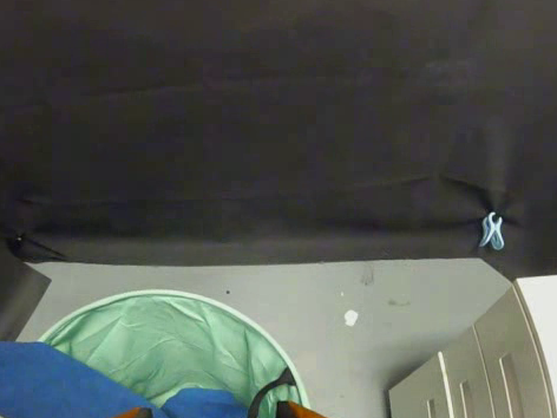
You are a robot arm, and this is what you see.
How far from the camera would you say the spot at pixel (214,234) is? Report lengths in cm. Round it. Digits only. 102
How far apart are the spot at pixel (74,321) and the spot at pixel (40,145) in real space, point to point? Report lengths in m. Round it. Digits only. 0.50
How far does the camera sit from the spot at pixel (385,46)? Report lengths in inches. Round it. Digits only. 27
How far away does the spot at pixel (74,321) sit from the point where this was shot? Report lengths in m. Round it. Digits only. 0.44
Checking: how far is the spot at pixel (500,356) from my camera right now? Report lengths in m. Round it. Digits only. 0.42
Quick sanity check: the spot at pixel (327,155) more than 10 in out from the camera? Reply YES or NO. YES
